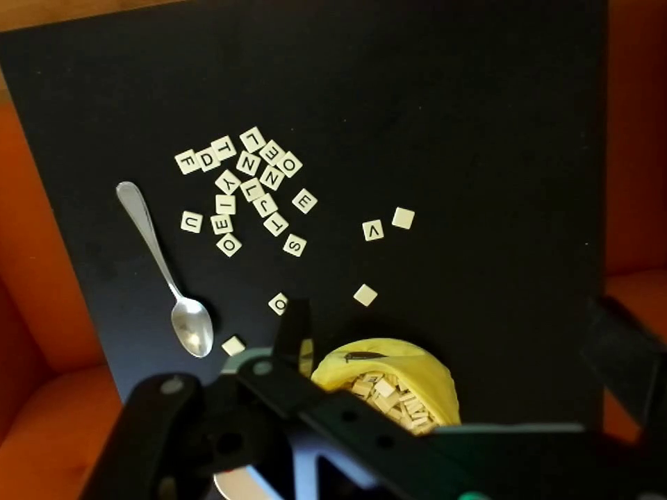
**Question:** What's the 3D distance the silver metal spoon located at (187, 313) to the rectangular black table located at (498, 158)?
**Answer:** The direct distance between the silver metal spoon located at (187, 313) and the rectangular black table located at (498, 158) works out to 35.6 cm.

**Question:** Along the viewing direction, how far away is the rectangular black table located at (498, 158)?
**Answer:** From the viewpoint of this photo, the rectangular black table located at (498, 158) is 48.9 cm away.

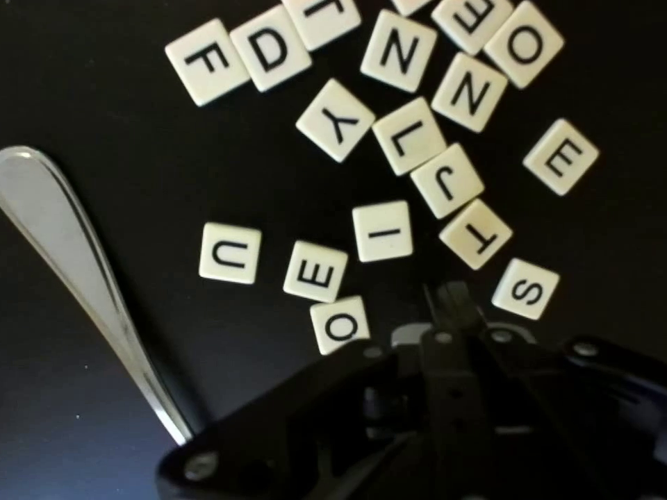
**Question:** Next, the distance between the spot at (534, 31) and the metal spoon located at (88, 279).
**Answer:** Going straight from the spot at (534, 31) to the metal spoon located at (88, 279) covers 16.5 cm.

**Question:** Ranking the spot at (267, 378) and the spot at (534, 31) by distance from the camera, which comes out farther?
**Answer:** Between the spot at (267, 378) and the spot at (534, 31), the greater distance from the camera belongs to the spot at (267, 378).

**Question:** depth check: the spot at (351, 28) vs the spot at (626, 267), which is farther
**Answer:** Of the pair the spot at (351, 28) and the spot at (626, 267), the one farther out is the spot at (626, 267).

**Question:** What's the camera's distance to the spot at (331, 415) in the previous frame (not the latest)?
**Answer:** From where the picture was taken, the spot at (331, 415) in the previous frame (not the latest) is about 9.0 cm away.

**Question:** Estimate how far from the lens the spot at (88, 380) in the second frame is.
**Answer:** The camera sees the spot at (88, 380) in the second frame at a depth of 18.7 cm.

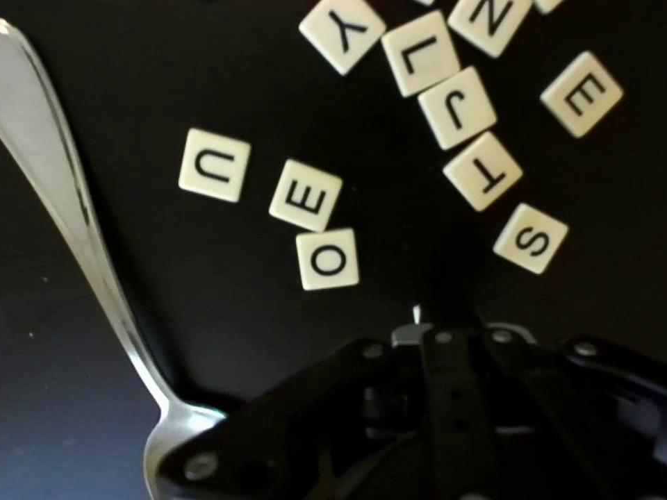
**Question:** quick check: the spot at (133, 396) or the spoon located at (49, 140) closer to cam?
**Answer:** Between the spot at (133, 396) and the spoon located at (49, 140), the one that comes first in depth is the spoon located at (49, 140).

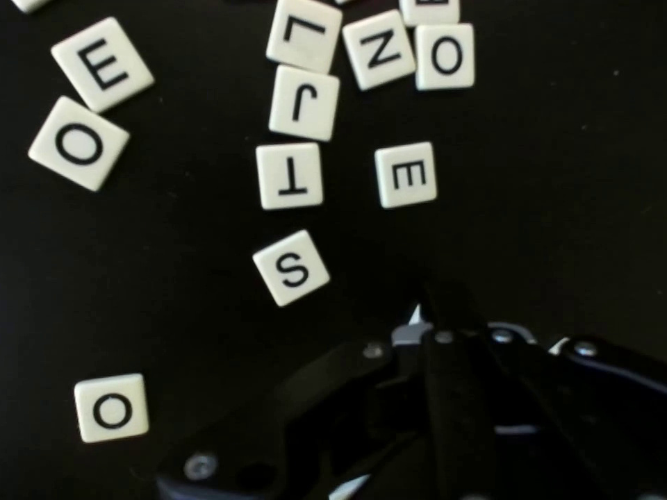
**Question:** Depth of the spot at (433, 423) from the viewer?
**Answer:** In this image, the depth of the spot at (433, 423) is roughly 8.8 cm.

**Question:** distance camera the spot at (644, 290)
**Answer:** From the lens, the spot at (644, 290) is about 19.5 cm away.

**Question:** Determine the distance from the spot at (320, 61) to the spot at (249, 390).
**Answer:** As the crow flies, the spot at (320, 61) to the spot at (249, 390) is 10.5 cm.

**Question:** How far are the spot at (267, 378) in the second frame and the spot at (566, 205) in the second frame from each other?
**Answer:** The vector from the spot at (267, 378) in the second frame to the spot at (566, 205) in the second frame has a length of 12.3 cm.

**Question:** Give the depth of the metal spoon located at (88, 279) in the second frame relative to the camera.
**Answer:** The distance between the lens and the metal spoon located at (88, 279) in the second frame is 17.5 cm.

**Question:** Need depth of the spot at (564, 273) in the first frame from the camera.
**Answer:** The range from the camera to the spot at (564, 273) in the first frame is 52.3 cm.

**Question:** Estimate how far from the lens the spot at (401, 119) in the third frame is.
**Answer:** Measured from the camera, the spot at (401, 119) in the third frame is 15.7 cm away.

